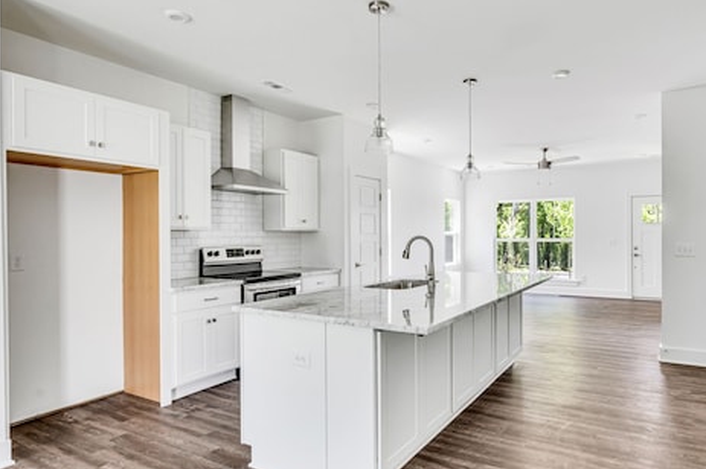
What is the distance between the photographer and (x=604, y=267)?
907cm

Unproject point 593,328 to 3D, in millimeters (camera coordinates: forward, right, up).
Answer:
(6142, 3243, -1260)

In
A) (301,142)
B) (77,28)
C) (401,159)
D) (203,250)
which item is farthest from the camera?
(401,159)

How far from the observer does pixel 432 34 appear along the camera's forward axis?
10.9ft

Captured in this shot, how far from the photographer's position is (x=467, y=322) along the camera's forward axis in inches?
128

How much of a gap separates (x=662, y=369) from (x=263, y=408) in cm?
369

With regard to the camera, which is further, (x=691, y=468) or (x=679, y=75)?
(x=679, y=75)

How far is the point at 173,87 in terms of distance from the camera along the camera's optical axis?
4.58 m

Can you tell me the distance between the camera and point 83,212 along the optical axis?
392 cm

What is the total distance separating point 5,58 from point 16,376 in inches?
84.6

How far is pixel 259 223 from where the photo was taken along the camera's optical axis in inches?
213

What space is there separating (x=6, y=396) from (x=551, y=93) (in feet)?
15.8

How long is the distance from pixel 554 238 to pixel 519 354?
6.02 meters

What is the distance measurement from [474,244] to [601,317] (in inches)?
156

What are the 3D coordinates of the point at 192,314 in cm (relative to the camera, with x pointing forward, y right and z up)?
(398, -126, -64)

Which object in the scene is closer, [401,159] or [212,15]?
[212,15]

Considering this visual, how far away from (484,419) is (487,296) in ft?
3.28

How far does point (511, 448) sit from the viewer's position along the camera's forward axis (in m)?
2.74

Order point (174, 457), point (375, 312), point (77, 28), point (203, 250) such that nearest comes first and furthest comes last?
point (375, 312), point (174, 457), point (77, 28), point (203, 250)

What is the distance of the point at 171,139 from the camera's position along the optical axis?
4.17 m

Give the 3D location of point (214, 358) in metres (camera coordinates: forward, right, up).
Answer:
(4.14, -1.14, -1.04)

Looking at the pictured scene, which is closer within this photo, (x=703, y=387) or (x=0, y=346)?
(x=0, y=346)

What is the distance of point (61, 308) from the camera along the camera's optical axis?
12.5 ft
